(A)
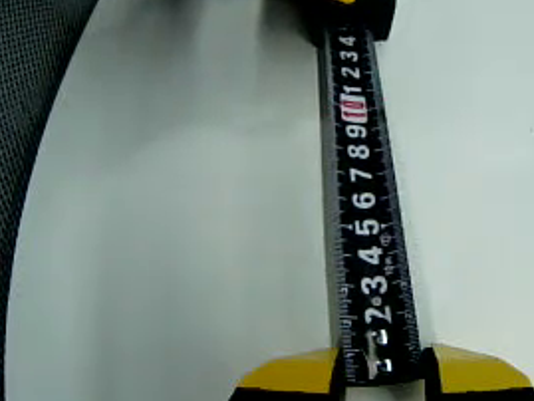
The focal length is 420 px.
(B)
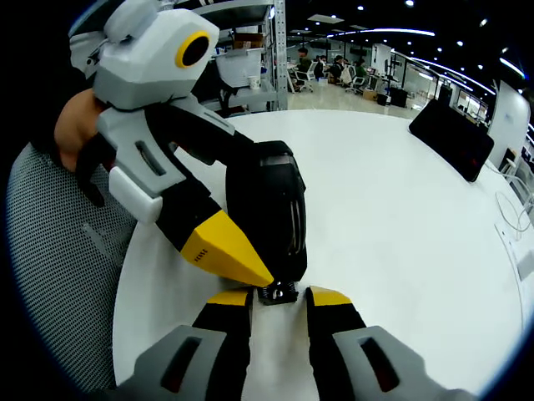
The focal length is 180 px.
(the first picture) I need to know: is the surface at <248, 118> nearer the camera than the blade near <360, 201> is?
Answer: No
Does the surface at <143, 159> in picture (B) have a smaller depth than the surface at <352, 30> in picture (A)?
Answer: Yes
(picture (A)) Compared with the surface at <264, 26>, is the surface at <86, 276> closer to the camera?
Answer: Yes
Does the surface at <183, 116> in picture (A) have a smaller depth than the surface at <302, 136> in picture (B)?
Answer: Yes
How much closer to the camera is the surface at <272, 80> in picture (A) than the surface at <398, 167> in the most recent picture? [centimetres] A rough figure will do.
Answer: 4
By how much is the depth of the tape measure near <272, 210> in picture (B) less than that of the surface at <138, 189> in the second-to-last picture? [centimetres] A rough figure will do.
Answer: 9
